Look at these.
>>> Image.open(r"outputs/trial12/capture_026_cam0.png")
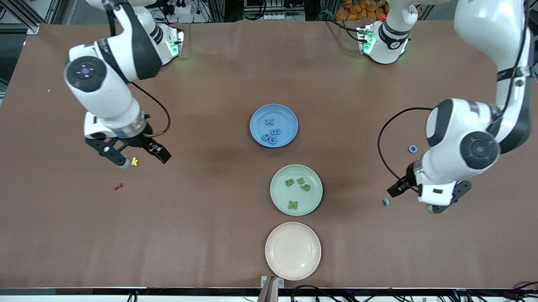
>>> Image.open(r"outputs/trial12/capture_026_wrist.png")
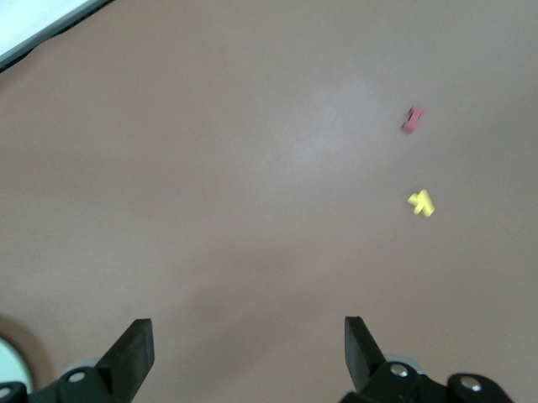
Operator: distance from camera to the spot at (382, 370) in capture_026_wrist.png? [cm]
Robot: 10.4 centimeters
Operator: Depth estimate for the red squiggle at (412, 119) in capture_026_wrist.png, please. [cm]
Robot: 43.7 centimeters
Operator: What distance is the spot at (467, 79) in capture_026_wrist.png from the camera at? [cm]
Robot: 44.1 centimeters
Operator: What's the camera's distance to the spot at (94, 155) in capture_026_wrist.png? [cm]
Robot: 43.8 centimeters
